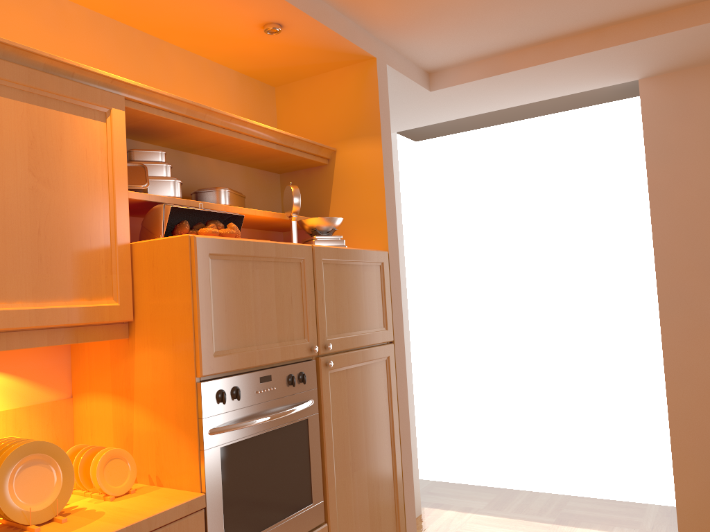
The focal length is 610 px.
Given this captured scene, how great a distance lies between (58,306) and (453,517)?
3.21 meters

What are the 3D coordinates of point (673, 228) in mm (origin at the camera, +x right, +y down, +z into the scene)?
(1704, -198, 3288)

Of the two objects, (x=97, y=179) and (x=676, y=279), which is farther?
(x=676, y=279)

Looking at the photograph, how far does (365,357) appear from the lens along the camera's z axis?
256 cm

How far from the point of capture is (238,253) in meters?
1.94

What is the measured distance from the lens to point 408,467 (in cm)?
280

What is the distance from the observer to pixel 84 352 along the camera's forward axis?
80.2 inches

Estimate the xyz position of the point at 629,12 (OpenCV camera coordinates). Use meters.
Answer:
(1.24, -1.14, 2.77)

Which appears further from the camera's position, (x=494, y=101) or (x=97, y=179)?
(x=494, y=101)

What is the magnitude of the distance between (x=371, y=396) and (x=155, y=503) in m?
1.11

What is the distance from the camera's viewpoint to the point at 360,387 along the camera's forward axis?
8.28ft

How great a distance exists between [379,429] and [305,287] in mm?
789

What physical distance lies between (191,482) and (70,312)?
0.59 m

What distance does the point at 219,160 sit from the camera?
2773 mm

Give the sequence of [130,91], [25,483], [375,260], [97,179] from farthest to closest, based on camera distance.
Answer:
[375,260] → [130,91] → [97,179] → [25,483]

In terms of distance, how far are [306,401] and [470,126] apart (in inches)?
116

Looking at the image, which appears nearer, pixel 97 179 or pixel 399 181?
pixel 97 179

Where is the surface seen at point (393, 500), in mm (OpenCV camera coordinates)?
(168, 1024, 2681)

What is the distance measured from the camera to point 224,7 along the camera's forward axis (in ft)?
7.53

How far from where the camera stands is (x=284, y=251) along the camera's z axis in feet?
7.04

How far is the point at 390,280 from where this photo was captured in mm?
2806

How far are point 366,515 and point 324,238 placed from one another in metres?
1.14

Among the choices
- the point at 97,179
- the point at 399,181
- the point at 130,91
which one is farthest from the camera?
the point at 399,181
